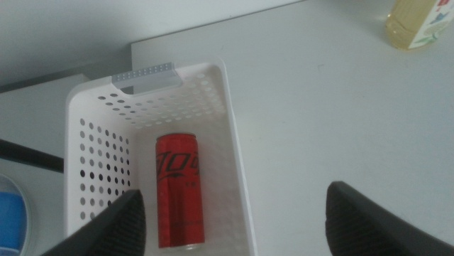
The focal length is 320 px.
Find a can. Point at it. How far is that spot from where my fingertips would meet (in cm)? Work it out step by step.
Where the fingertips would meet: at (240, 206), depth ≈ 11.9 cm
Can: at (179, 189), depth ≈ 39.0 cm
Ahead = object depth − fingertip depth = 39.0 − 11.9 = 27.1 cm
Right of the fingertips ≈ -6.6 cm
Down from the fingertips ≈ 4.4 cm
Straight-line distance = √(ahead² + right² + down²) = √(27.1² + (-6.6)² + 4.4²) = 28.2 cm
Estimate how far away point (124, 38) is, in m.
0.547
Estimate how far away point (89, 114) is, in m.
0.382
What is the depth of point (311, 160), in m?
0.429
